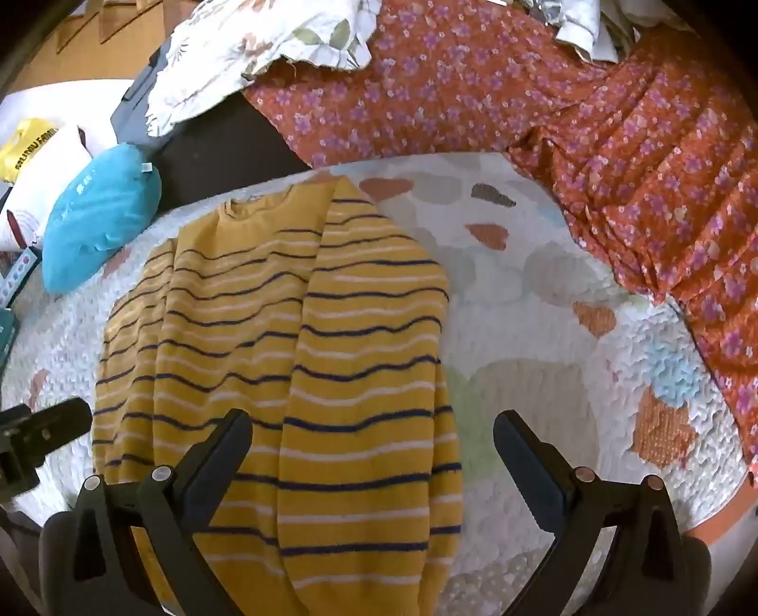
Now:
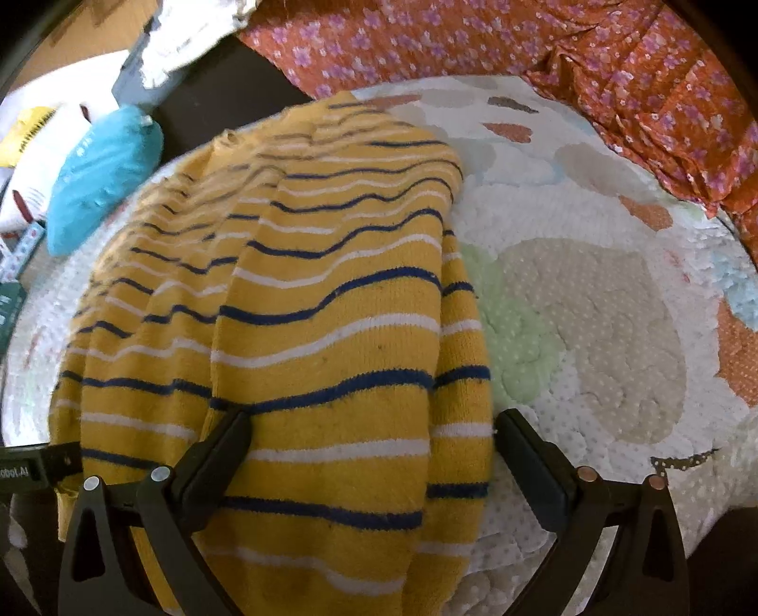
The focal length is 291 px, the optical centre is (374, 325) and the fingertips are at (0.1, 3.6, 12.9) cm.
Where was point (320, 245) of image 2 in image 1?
[348, 370]
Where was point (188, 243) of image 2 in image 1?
[222, 339]
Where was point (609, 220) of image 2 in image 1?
[558, 337]
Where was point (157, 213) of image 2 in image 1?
[181, 299]
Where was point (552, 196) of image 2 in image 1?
[516, 317]
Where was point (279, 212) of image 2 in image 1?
[311, 336]
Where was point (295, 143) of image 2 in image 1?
[306, 240]
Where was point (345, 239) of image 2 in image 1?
[367, 370]
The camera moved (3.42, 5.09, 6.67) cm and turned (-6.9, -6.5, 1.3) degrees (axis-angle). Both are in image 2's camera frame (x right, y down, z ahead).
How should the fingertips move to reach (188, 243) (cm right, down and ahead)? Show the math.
In image 1: (222, 339)
Lens distortion: too large to triangulate
Depth: about 18.3 cm
Right of the camera: about -14.1 cm
Down from the camera: about -6.3 cm
Offset = (right, down, depth) - fingertips = (-14.1, -6.3, 18.3) - (0.1, 3.6, 12.9) = (-14.2, -9.9, 5.4) cm
Between the fingers? no
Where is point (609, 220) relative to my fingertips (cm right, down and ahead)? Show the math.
In image 1: (558, 337)
Lens distortion: too large to triangulate
Depth: about 14.5 cm
Right of the camera: about 16.5 cm
Down from the camera: about -7.4 cm
Offset = (right, down, depth) - fingertips = (16.5, -7.4, 14.5) - (0.1, 3.6, 12.9) = (16.4, -11.0, 1.6) cm
Between the fingers? no
